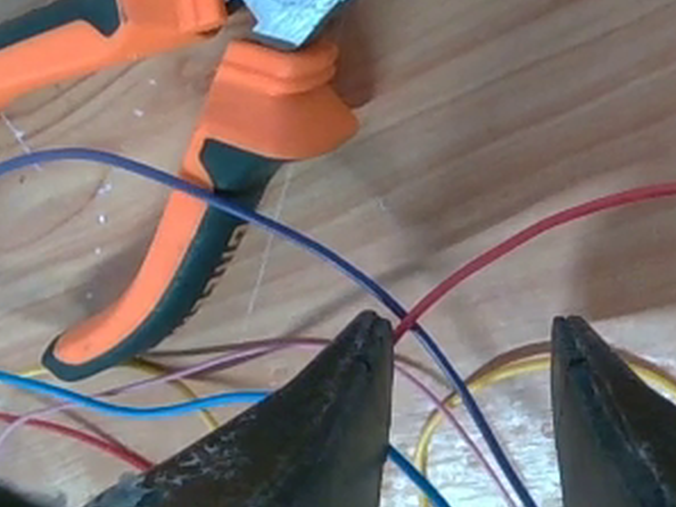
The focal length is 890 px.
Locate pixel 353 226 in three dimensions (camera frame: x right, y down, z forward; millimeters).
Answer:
(3, -5, 164)

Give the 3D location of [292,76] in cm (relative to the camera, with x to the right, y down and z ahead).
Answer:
(-0.7, -2.7, 13.6)

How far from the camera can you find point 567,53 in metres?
0.134

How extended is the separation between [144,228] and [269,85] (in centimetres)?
6.0

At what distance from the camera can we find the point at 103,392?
209 mm

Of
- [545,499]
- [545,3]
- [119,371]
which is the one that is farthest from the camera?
[119,371]

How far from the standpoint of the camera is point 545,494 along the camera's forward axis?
6.65 inches

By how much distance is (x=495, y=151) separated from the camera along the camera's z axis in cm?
14.6

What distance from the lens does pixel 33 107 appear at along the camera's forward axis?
7.33 inches

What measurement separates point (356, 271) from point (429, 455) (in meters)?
0.041

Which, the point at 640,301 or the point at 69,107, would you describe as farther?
the point at 69,107

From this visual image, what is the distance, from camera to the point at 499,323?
0.520 feet

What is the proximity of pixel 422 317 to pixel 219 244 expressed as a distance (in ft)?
0.127

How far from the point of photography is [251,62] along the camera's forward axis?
0.137 m

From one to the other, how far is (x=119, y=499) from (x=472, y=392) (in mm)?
98

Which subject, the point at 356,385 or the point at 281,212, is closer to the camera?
the point at 356,385

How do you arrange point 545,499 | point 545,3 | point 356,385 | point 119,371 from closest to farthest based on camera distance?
1. point 356,385
2. point 545,3
3. point 545,499
4. point 119,371

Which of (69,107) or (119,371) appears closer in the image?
(69,107)

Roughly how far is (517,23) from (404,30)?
0.019 metres

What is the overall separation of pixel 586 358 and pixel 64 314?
128 millimetres

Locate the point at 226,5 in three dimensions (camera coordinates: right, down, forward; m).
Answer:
(-0.017, -0.038, 0.139)

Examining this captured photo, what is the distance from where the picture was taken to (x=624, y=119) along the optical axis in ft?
0.440

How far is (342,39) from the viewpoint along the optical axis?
0.493ft
